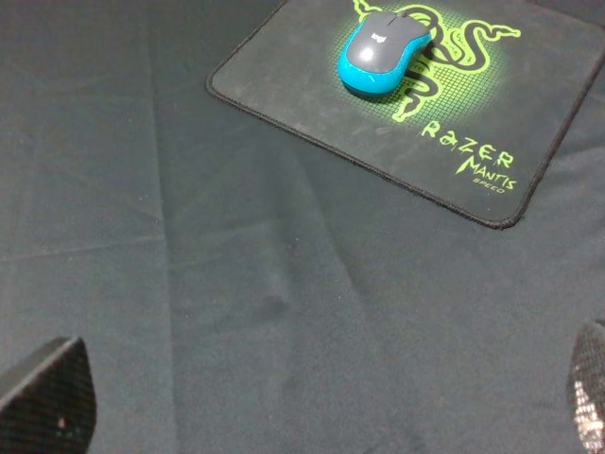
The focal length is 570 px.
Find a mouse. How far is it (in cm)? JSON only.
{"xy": [379, 51], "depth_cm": 44.3}
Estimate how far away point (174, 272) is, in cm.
37.9
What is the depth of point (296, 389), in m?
0.337
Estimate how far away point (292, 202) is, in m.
0.411
